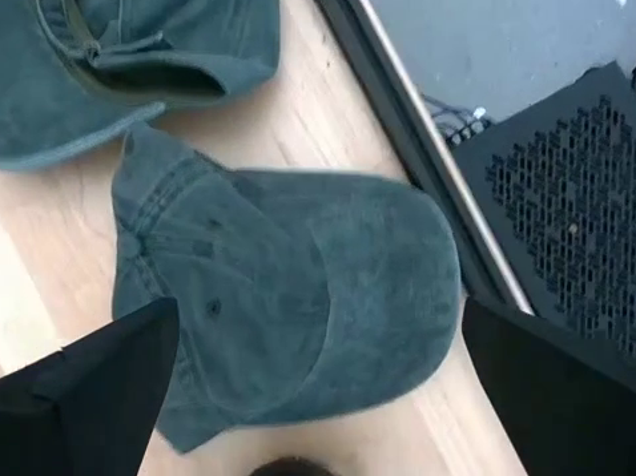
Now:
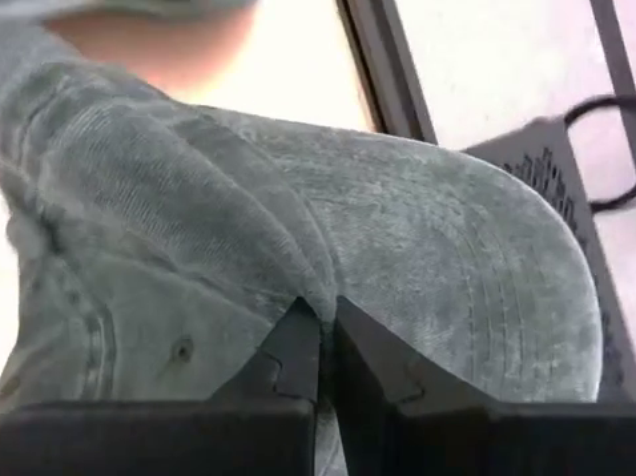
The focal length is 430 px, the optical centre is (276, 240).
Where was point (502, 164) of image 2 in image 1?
[553, 123]
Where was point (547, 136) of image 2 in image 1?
[602, 84]
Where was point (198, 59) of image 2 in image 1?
[245, 118]
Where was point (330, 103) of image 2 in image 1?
[348, 129]
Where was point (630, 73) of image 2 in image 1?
out of view
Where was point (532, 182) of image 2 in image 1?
[592, 135]
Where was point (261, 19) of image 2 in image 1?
[285, 78]
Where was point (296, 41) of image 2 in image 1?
[314, 88]
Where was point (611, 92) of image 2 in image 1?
out of view
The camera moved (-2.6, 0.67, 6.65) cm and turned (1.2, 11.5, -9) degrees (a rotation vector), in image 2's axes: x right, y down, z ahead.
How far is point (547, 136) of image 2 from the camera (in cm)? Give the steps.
Same point in image 1: (602, 84)
Lens distortion: small
With the camera's turn undone = (602, 84) rotated by (-1.2, -11.5, 9) degrees = (498, 152)
Parallax in x = 498 - 547 = -49 px
Pixels from centre = 498 - 276 = 222 px
Depth = (focal length × move right - pixels from centre × move ahead) / parallax = (430 × (-2.6) - 222 × 6.65) / (-49) = (-1118 - 1476.3) / (-49) = -2594.3 / (-49) = 52.9 cm
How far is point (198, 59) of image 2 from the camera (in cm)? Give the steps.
Same point in image 1: (245, 118)
Lens distortion: small
With the camera's turn undone = (245, 118) rotated by (-1.2, -11.5, 9) degrees = (176, 114)
Parallax in y = 114 - 59 = 55 px
Pixels from centre = 114 - 240 = -126 px
Depth = (focal length × move down - pixels from centre × move ahead) / parallax = (430 × 0.67 - (-126) × 6.65) / 55 = (288.1 - (-837.9)) / 55 = 1126 / 55 = 20.5 cm
